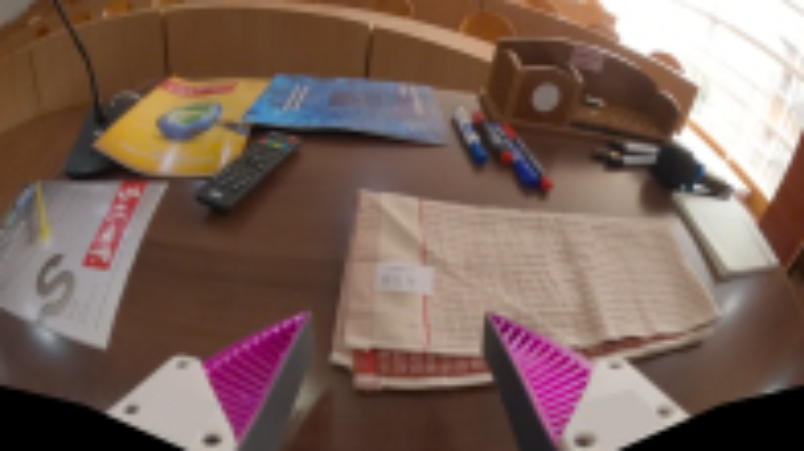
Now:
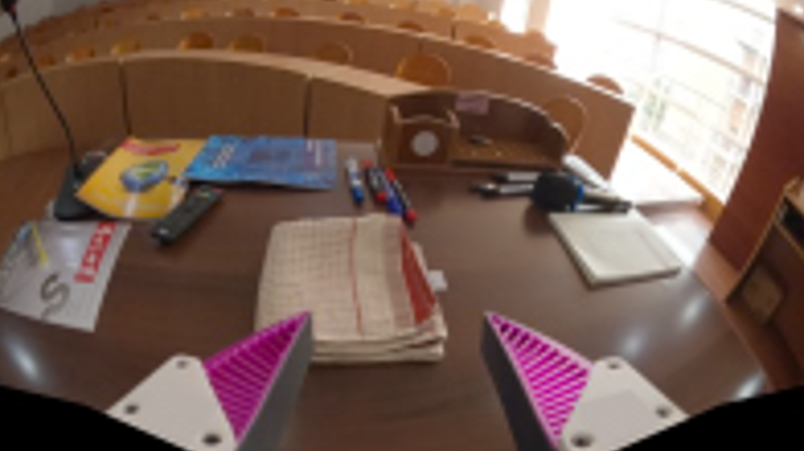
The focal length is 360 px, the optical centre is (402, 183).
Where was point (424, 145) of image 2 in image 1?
[545, 100]
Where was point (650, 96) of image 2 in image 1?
[704, 80]
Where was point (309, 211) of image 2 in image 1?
[419, 170]
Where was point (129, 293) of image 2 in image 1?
[162, 287]
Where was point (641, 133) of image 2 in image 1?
[695, 116]
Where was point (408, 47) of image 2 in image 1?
[469, 5]
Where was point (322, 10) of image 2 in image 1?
out of view
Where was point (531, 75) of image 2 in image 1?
[597, 44]
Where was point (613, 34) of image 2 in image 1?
[669, 12]
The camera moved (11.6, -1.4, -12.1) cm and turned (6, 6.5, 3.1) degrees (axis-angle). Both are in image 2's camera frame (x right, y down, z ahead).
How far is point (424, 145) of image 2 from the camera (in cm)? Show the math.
Same point in image 1: (545, 100)
Lens distortion: too large to triangulate
Depth by eye ≈ 68.6 cm
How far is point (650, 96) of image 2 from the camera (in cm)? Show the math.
Same point in image 1: (704, 80)
Lens distortion: too large to triangulate
Depth by eye ≈ 397.2 cm
